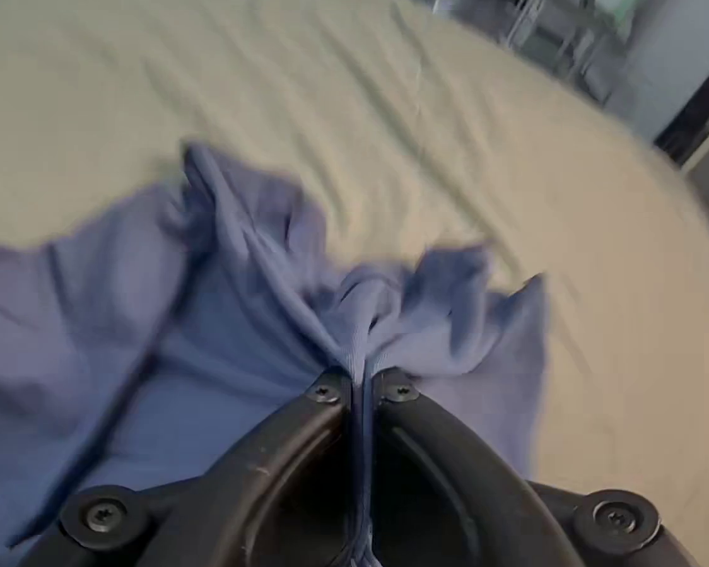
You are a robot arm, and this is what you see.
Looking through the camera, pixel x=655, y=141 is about 1976 mm away.
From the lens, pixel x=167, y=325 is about 154 mm away.
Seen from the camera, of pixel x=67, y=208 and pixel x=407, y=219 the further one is pixel x=407, y=219.
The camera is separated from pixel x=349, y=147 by 283 mm.
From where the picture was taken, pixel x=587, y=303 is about 307 mm away.
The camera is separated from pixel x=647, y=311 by 353 mm.
